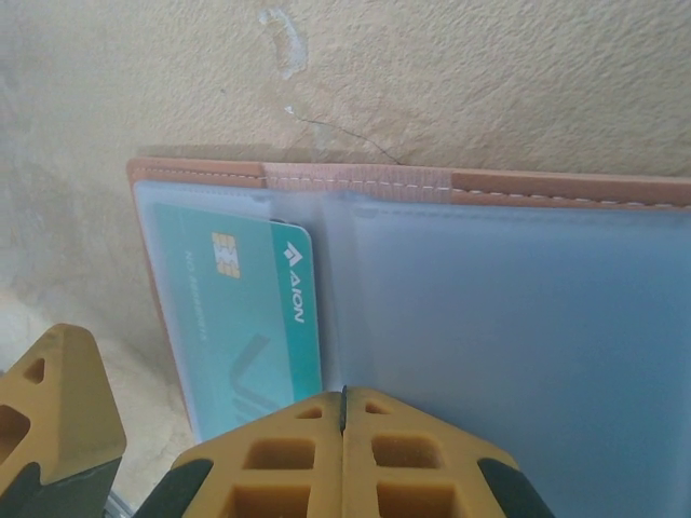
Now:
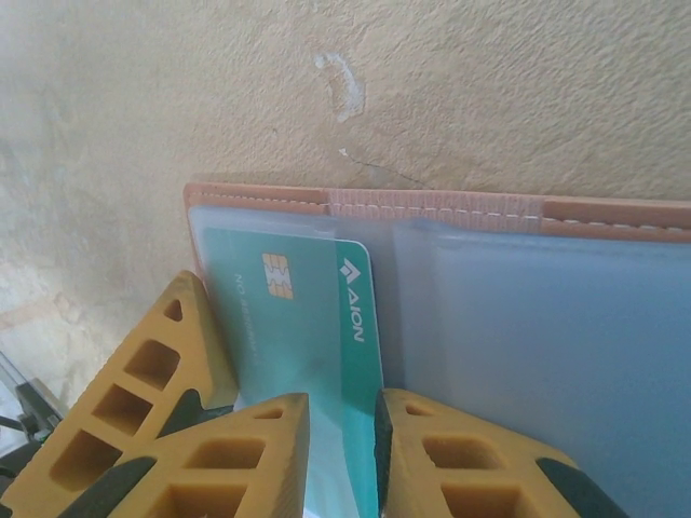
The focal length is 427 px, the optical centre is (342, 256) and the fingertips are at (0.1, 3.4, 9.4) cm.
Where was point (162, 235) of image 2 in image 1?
[117, 207]
